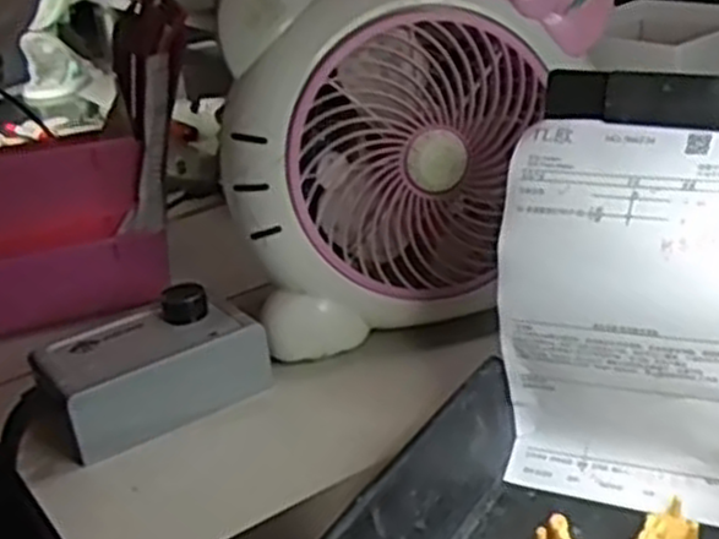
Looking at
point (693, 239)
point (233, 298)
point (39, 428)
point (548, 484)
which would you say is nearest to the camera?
point (693, 239)

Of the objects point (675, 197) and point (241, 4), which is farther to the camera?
point (241, 4)

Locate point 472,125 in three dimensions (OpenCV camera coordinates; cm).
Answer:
(7.5, -9.6, 64.7)

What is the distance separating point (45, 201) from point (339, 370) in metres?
0.234

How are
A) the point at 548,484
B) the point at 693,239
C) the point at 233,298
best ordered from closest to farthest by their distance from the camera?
1. the point at 693,239
2. the point at 548,484
3. the point at 233,298

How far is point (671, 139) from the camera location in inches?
18.29

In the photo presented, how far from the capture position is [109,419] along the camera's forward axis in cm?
59.0

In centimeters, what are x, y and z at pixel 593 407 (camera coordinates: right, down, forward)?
(12.3, 7.2, 50.3)

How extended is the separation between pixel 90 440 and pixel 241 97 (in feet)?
0.750

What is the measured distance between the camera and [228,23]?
60.8 cm

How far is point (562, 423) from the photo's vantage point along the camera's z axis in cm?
52.0

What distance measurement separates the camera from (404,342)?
0.673m

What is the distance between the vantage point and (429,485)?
1.524 ft

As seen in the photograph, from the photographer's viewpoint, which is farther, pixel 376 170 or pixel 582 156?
pixel 376 170

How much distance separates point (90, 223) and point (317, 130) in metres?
0.205

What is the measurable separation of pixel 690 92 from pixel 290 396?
0.330 m

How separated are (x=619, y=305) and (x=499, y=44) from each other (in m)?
0.237

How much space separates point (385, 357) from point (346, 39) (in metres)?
0.216

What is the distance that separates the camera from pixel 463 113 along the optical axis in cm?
64.8

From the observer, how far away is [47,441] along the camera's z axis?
582 millimetres

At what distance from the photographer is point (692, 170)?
0.452m

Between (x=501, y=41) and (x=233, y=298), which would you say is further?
(x=233, y=298)

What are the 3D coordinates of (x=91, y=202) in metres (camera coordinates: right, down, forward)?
(-0.192, -0.048, 0.710)
